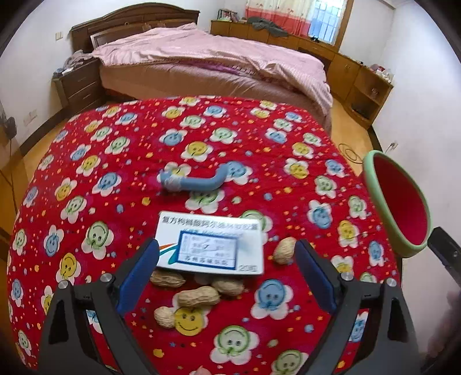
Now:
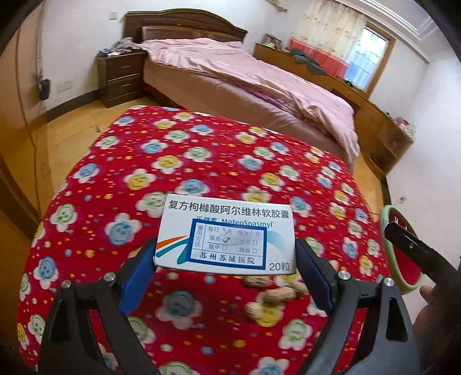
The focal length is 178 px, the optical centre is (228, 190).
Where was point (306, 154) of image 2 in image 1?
[253, 111]
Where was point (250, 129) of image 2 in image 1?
[180, 101]
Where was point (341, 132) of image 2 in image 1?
[307, 84]
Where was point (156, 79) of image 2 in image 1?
[113, 81]
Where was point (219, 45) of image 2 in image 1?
[171, 31]
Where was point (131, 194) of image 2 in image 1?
[59, 205]
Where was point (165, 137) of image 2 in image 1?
[91, 139]
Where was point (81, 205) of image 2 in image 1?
[29, 228]
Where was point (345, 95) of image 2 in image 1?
[313, 51]
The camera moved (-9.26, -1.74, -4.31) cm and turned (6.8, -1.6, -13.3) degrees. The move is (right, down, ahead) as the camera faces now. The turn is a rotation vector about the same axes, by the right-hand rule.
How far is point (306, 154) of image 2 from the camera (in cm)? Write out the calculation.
Same point in image 1: (253, 111)
Lens distortion: too large to triangulate
Estimated depth ≈ 37.1 cm
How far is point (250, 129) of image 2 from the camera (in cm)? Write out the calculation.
Same point in image 1: (180, 101)
Lens distortion: too large to triangulate
Estimated depth ≈ 36.7 cm
